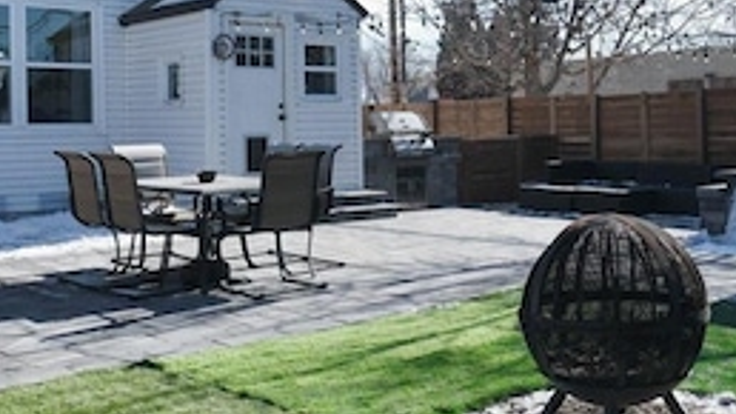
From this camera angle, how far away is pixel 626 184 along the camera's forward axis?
49.7ft

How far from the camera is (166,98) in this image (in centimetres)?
1301

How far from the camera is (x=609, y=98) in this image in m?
16.0

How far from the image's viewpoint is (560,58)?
70.4ft

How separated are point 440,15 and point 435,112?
3.86 m

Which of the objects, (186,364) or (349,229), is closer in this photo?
(186,364)

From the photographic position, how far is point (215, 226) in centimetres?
748

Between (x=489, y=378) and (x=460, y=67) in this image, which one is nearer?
(x=489, y=378)

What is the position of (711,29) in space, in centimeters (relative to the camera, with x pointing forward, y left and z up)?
(2025, -776, 398)

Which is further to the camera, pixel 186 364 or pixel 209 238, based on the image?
pixel 209 238

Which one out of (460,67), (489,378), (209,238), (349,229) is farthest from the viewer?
(460,67)

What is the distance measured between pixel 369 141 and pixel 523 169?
3.24 metres

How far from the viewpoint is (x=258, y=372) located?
4.97 metres

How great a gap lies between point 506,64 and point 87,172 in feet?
52.8

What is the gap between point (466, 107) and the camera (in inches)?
781

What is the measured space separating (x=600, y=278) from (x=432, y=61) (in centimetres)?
2831

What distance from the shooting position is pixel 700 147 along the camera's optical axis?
14.7 m

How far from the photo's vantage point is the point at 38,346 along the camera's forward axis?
5.82 metres

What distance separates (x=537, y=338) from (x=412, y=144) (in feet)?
38.7

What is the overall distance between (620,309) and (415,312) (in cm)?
312

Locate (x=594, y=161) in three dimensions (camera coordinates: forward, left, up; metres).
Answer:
(16.06, -3.99, 0.81)

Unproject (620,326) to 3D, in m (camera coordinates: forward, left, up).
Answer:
(3.47, -0.95, -0.44)

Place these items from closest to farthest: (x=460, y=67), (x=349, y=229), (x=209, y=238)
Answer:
1. (x=209, y=238)
2. (x=349, y=229)
3. (x=460, y=67)
